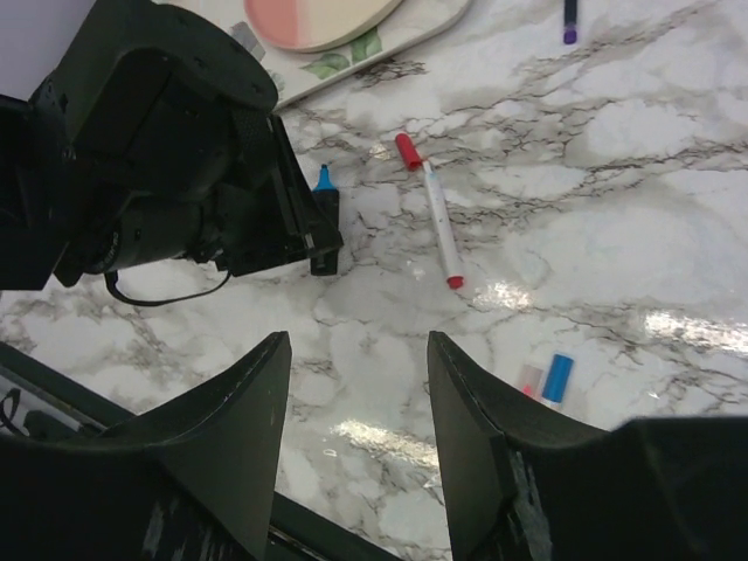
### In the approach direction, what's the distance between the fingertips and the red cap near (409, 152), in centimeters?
about 24.1 cm

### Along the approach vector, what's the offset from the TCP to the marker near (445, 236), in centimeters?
about 17.0 cm

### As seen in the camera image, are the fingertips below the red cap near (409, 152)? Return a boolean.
true

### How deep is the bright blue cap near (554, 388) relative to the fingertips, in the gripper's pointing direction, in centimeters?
about 5.7 cm

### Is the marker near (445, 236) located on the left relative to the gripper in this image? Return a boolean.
false

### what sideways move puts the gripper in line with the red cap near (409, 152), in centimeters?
3.4 cm to the right

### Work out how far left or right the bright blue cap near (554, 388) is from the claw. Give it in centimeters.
12.2 cm to the right

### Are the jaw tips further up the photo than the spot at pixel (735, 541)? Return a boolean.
true

